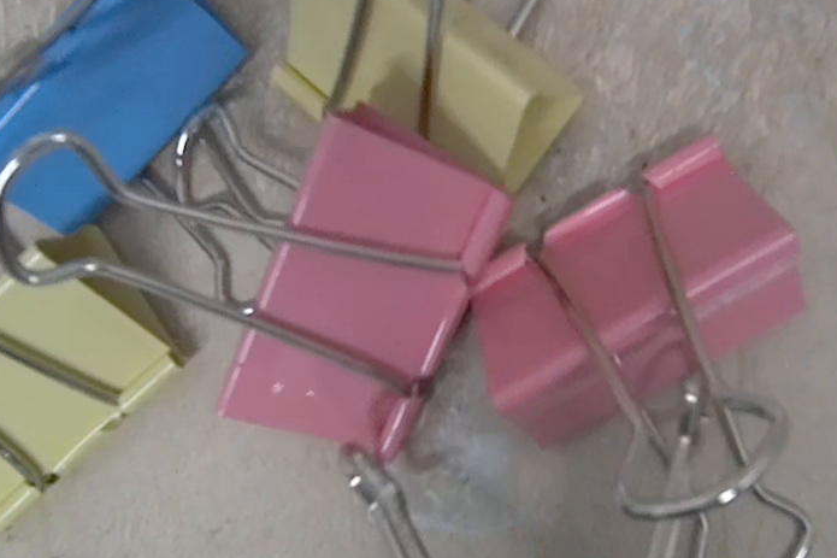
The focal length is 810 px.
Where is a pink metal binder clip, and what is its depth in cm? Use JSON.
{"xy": [389, 189], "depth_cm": 12.3}
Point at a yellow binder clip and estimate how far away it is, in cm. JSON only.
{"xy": [43, 365], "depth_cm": 14.8}
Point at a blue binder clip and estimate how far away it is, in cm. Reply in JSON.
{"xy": [140, 54], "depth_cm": 14.9}
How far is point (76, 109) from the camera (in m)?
0.150
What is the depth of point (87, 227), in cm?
16.4
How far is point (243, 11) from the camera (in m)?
0.167
